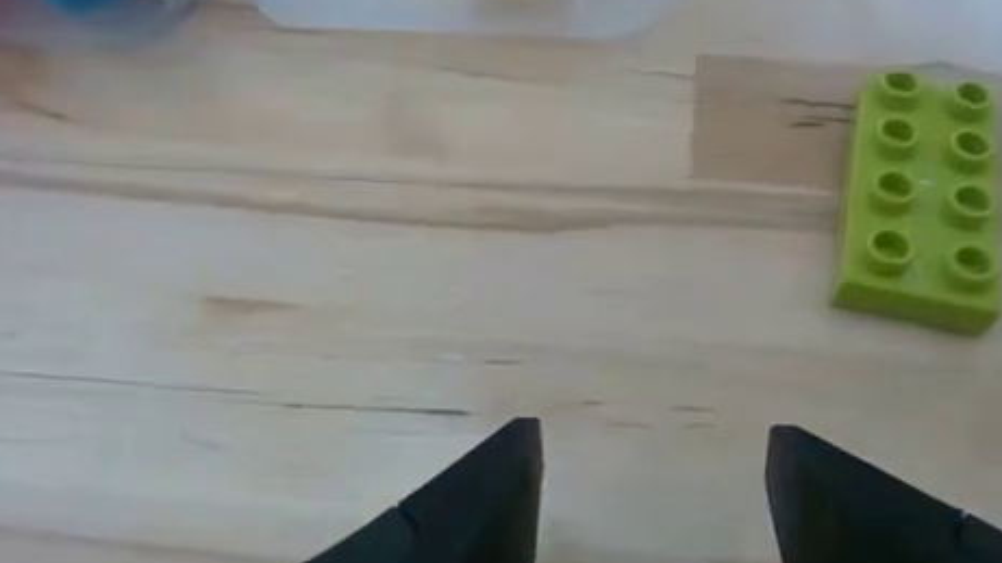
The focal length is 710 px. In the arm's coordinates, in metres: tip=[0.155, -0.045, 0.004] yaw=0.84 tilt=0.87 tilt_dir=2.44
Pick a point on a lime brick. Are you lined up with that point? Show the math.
Lime brick: at (918, 233)
Where the gripper would land if it went straight down: (651, 491)
Gap right in the image ~ 0.057 m
Gap up in the image ~ 0.053 m
Image right, in the arm's axes = (cos(yaw), sin(yaw)) = (cos(0.84), sin(0.84)) = (0.667, 0.745)
Image up, in the arm's axes = (-sin(yaw), cos(yaw)) = (-0.745, 0.667)
Move = gap right * image right + gap up * image up = 0.057 * (0.667, 0.745) + 0.053 * (-0.745, 0.667) = (-0.001, 0.078) m
Goal = tip + move = (0.155, -0.045) + (-0.001, 0.078) = (0.154, 0.033) m
Distance to move = sqrt((-0.001)**2 + 0.078**2) = 0.078 m
Lined up (within 0.02 m)? 0.078 >= 0.02, so no
